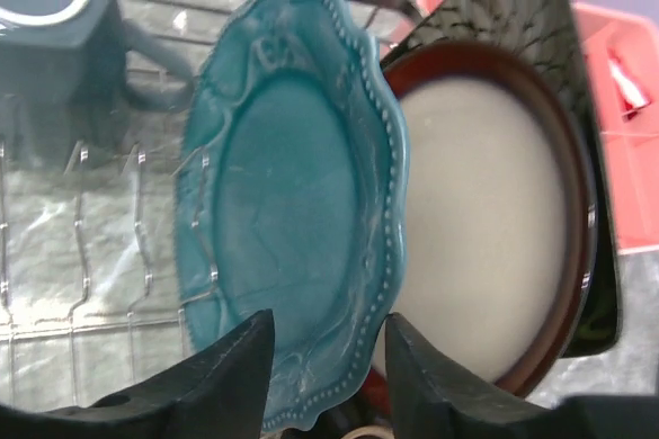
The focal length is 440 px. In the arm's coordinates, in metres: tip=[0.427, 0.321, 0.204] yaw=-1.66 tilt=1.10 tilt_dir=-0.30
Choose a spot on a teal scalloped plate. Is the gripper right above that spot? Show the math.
Teal scalloped plate: at (288, 214)
Where the gripper would land: (286, 329)
Error right in the image ≈ 0.000 m
Error up in the image ≈ 0.054 m
Image right, in the arm's axes = (cos(yaw), sin(yaw)) = (cos(-1.66), sin(-1.66)) = (-0.089, -0.996)
Image up, in the arm's axes = (-sin(yaw), cos(yaw)) = (0.996, -0.089)
Move = error right × image right + error up × image up = 0.000 × (-0.089, -0.996) + 0.054 × (0.996, -0.089) = (0.054, -0.005) m
Goal = tip + move = (0.427, 0.321) + (0.054, -0.005) = (0.481, 0.316) m
Distance to move = √(0.054² + (-0.005)²) = 0.054 m
Lined up (within 0.02 m)? 0.054 ≥ 0.02, so no
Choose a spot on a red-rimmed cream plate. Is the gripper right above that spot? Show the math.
Red-rimmed cream plate: at (492, 225)
Where the gripper would land: (286, 329)
Error right in the image ≈ 0.087 m
Error up in the image ≈ 0.048 m
Image right, in the arm's axes = (cos(yaw), sin(yaw)) = (cos(-1.66), sin(-1.66)) = (-0.089, -0.996)
Image up, in the arm's axes = (-sin(yaw), cos(yaw)) = (0.996, -0.089)
Move = error right × image right + error up × image up = 0.087 × (-0.089, -0.996) + 0.048 × (0.996, -0.089) = (0.040, -0.091) m
Goal = tip + move = (0.427, 0.321) + (0.040, -0.091) = (0.467, 0.230) m
Distance to move = √(0.040² + (-0.091)²) = 0.099 m
Lined up (within 0.02 m)? 0.099 ≥ 0.02, so no
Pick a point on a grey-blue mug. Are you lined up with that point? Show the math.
Grey-blue mug: at (42, 39)
Where the gripper would land: (286, 329)
Error right in the image ≈ -0.105 m
Error up in the image ≈ 0.112 m
Image right, in the arm's axes = (cos(yaw), sin(yaw)) = (cos(-1.66), sin(-1.66)) = (-0.089, -0.996)
Image up, in the arm's axes = (-sin(yaw), cos(yaw)) = (0.996, -0.089)
Move = error right × image right + error up × image up = -0.105 × (-0.089, -0.996) + 0.112 × (0.996, -0.089) = (0.121, 0.095) m
Goal = tip + move = (0.427, 0.321) + (0.121, 0.095) = (0.548, 0.416) m
Distance to move = √(0.121² + 0.095²) = 0.154 m
Lined up (within 0.02 m)? 0.154 ≥ 0.02, so no
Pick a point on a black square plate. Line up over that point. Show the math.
Black square plate: at (599, 281)
Where the gripper would land: (286, 329)
Error right in the image ≈ 0.108 m
Error up in the image ≈ 0.018 m
Image right, in the arm's axes = (cos(yaw), sin(yaw)) = (cos(-1.66), sin(-1.66)) = (-0.089, -0.996)
Image up, in the arm's axes = (-sin(yaw), cos(yaw)) = (0.996, -0.089)
Move = error right × image right + error up × image up = 0.108 × (-0.089, -0.996) + 0.018 × (0.996, -0.089) = (0.008, -0.109) m
Goal = tip + move = (0.427, 0.321) + (0.008, -0.109) = (0.435, 0.212) m
Distance to move = √(0.008² + (-0.109)²) = 0.109 m
Lined up before moving (within 0.02 m)? 0.109 ≥ 0.02, so no
